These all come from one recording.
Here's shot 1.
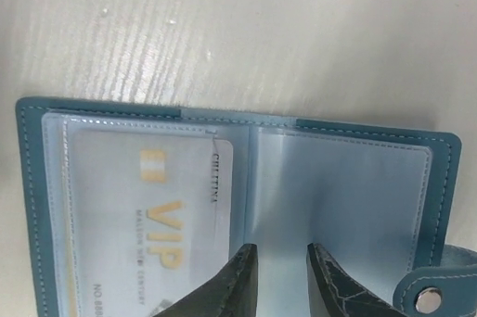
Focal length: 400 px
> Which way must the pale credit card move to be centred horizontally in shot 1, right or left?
right
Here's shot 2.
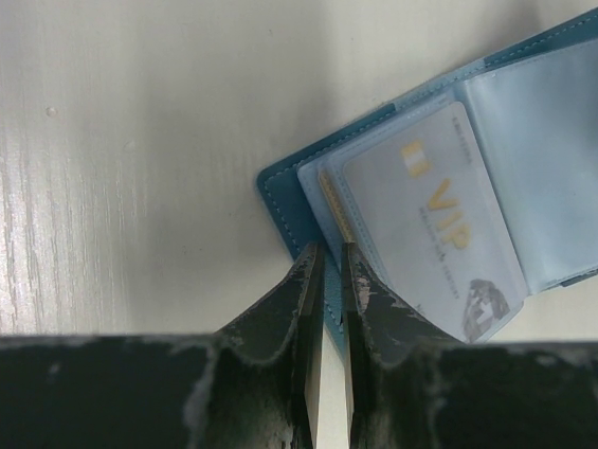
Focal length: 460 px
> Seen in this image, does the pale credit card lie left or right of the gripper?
right
